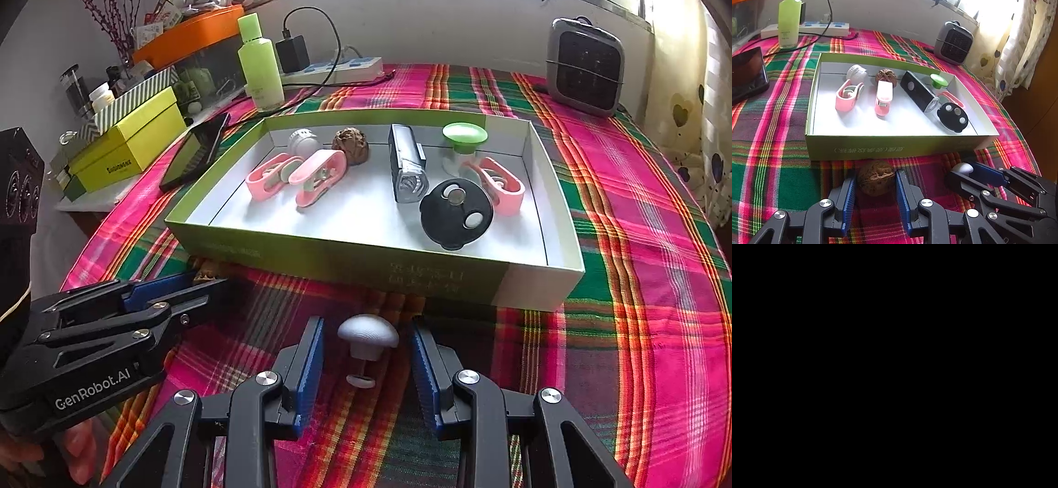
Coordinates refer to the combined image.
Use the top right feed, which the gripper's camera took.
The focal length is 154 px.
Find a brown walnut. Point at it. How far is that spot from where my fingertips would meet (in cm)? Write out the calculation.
Where the fingertips would meet: at (874, 174), depth ~ 13.1 cm
Brown walnut: at (875, 180), depth ~ 10.6 cm
Ahead = object depth - fingertip depth = 10.6 - 13.1 = -2.5 cm
Right of the fingertips ~ 0.1 cm
Down from the fingertips ~ -0.2 cm
Distance = sqrt(ahead**2 + right**2 + down**2) = sqrt((-2.5)**2 + 0.1**2 + (-0.2)**2) = 2.5 cm
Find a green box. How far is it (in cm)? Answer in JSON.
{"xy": [887, 145], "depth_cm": 12.4}
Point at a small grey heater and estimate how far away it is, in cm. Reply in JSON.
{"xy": [953, 39], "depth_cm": 35.7}
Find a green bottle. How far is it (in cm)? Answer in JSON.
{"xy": [789, 14], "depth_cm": 19.7}
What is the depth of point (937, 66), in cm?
36.1
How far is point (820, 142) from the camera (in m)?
0.11
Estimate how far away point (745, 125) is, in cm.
12.8
